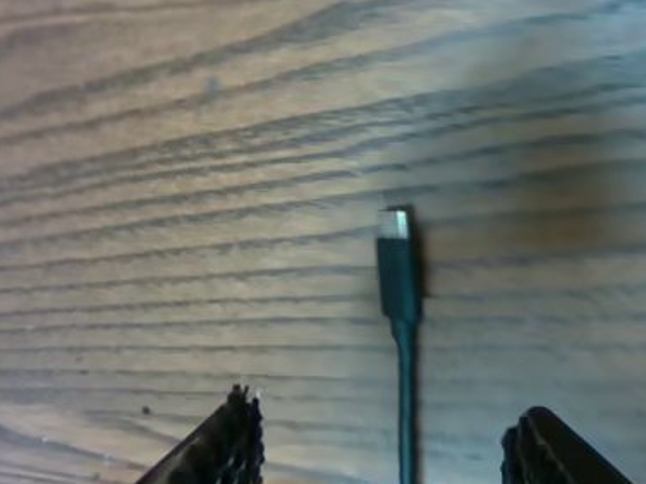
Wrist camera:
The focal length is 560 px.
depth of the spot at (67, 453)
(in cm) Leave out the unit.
20.0
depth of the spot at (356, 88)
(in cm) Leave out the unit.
14.2
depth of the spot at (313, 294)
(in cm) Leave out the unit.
15.6
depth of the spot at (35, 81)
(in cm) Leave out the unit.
17.9
